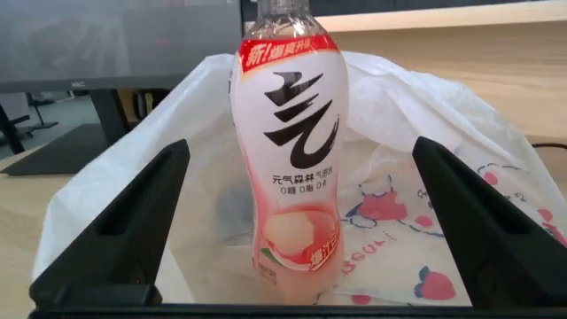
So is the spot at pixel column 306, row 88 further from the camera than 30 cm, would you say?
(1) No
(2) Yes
1
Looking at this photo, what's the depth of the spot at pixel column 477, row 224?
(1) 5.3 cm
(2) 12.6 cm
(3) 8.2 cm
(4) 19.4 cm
3
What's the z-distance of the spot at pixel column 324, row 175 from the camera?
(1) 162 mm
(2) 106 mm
1
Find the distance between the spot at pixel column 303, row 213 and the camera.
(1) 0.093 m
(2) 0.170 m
2
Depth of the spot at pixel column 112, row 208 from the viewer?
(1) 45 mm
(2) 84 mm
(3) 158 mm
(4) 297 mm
2
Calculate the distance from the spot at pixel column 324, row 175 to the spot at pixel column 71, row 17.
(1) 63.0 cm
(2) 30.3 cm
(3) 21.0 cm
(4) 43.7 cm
4
